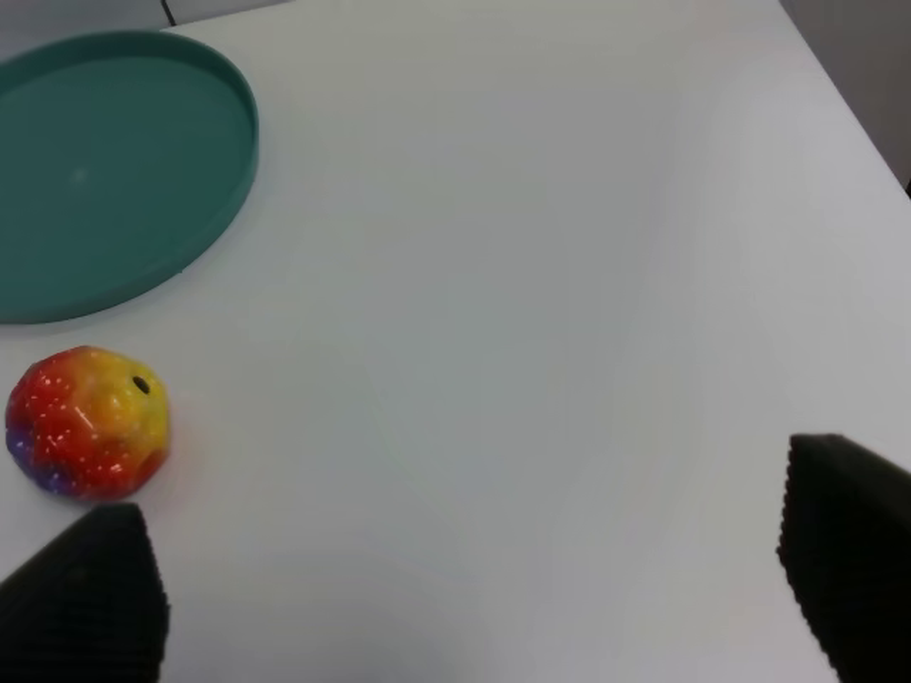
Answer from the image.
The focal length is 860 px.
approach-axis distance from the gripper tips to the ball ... 24.2 centimetres
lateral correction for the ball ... left
